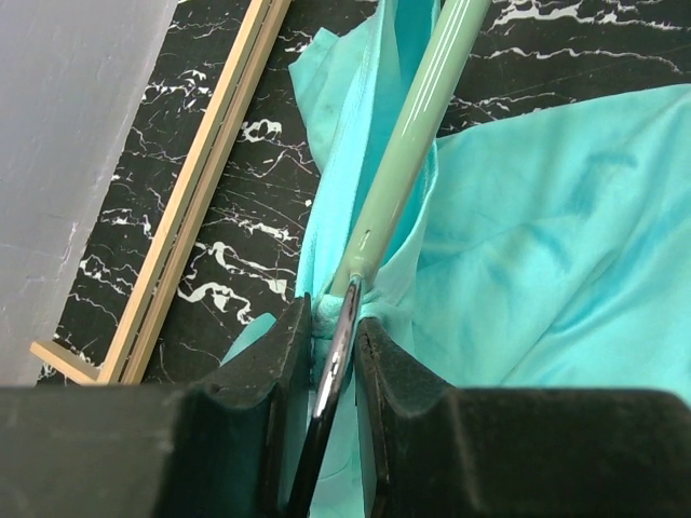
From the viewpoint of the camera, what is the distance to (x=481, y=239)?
312mm

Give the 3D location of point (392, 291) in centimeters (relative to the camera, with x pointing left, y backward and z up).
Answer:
(-1.9, -14.5, -1.0)

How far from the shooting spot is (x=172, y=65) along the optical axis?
48.5 cm

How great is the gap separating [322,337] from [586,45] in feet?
1.15

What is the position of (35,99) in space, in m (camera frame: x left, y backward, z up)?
(0.301, -0.415, 0.161)

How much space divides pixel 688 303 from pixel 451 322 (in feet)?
0.49

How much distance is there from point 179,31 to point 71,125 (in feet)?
0.54

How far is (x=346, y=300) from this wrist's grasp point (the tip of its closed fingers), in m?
0.02

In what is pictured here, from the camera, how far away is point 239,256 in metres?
0.40

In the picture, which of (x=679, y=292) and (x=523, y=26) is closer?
(x=679, y=292)

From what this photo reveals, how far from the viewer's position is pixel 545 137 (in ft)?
1.04

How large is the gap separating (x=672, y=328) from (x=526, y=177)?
13.7cm

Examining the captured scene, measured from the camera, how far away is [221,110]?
15.67 inches

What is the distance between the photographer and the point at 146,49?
49.3 centimetres

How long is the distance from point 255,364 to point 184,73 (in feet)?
1.56

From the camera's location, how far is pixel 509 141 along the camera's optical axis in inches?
12.82

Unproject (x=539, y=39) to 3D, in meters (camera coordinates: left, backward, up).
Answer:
(-0.165, -0.342, 0.182)

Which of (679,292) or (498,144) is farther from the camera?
(498,144)

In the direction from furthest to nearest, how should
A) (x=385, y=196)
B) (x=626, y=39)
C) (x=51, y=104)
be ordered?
(x=51, y=104) → (x=626, y=39) → (x=385, y=196)

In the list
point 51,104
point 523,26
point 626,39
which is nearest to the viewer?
point 626,39

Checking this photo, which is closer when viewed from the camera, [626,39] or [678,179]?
[678,179]

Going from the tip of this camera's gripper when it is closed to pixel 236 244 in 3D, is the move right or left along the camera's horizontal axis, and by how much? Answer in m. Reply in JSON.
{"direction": "left", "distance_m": 0.094}

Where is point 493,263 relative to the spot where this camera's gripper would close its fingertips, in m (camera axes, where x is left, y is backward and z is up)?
(-0.112, -0.147, 0.018)

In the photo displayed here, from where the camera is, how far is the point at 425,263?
31.8 cm

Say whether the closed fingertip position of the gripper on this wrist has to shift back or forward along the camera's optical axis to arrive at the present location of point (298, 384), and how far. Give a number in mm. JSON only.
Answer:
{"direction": "back", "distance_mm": 70}

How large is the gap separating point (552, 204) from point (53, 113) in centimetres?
47.9

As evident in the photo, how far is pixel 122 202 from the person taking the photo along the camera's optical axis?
0.47 m
